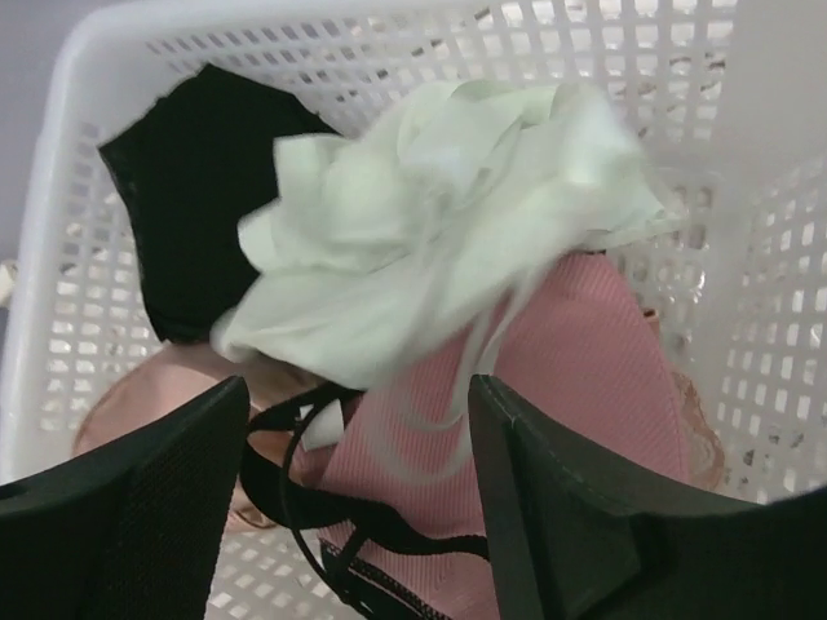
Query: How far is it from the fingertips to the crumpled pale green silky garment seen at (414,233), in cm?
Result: ~7.3 centimetres.
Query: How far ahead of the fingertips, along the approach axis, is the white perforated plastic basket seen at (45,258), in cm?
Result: ~12.5 centimetres.
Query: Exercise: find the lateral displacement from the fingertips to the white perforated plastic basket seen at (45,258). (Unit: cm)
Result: Left 16.5 centimetres.
